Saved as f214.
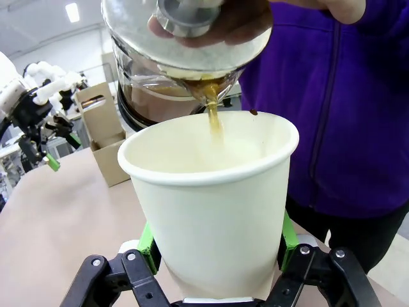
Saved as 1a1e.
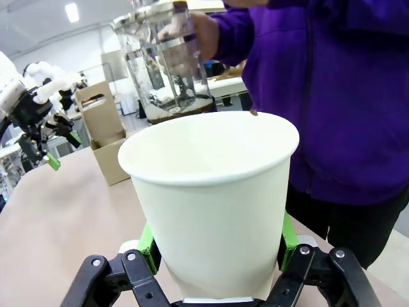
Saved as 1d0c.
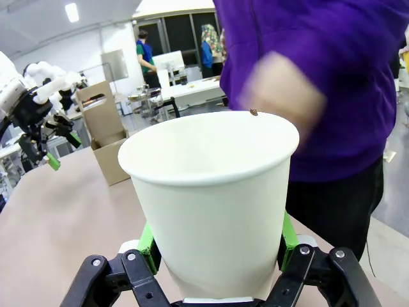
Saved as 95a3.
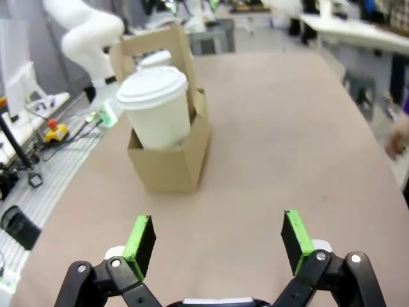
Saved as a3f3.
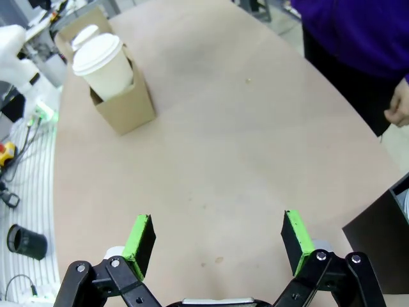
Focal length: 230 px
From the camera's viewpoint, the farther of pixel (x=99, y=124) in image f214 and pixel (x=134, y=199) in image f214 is pixel (x=99, y=124) in image f214.
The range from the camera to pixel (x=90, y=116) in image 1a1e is 503 millimeters.
